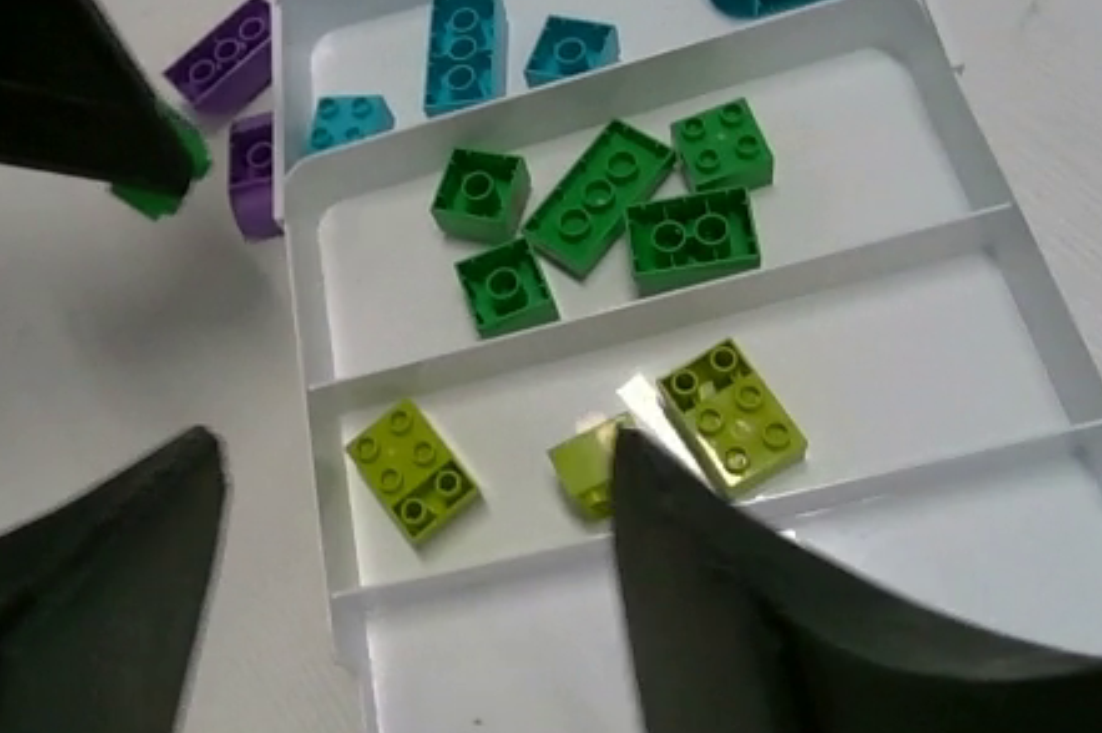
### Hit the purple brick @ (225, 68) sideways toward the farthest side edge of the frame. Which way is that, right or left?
right

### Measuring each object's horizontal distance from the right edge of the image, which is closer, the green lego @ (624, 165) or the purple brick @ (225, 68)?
the green lego

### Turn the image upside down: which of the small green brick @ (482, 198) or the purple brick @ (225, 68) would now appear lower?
the purple brick

